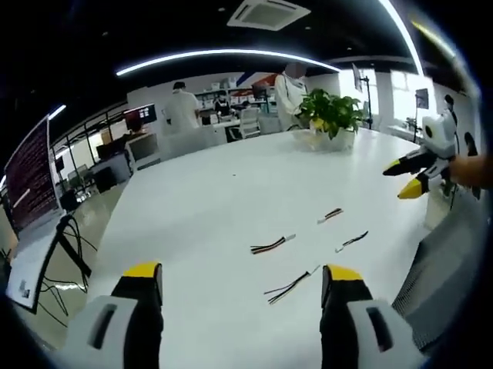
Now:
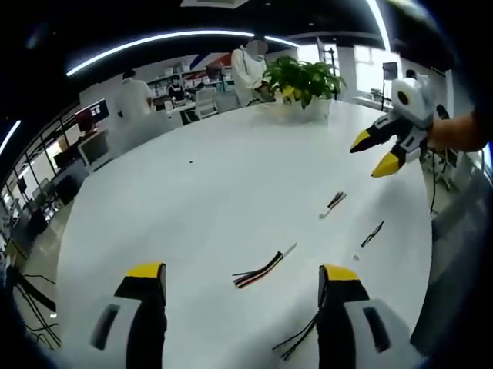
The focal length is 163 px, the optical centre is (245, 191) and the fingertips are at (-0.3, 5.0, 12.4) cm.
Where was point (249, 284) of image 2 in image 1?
[260, 253]
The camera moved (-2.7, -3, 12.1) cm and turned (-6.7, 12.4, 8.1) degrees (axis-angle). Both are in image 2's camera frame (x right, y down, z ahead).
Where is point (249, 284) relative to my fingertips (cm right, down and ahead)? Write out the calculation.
Same point in image 1: (260, 253)
Lens distortion: too large to triangulate
Estimated depth ≈ 16.2 cm
Right of the camera ≈ 0.5 cm
Down from the camera ≈ 10.6 cm
From the fingertips = (right, down, depth) - fingertips = (0.5, 10.6, 16.2) - (-0.3, 5.0, 12.4) = (0.8, 5.6, 3.8) cm
Between the fingers? no
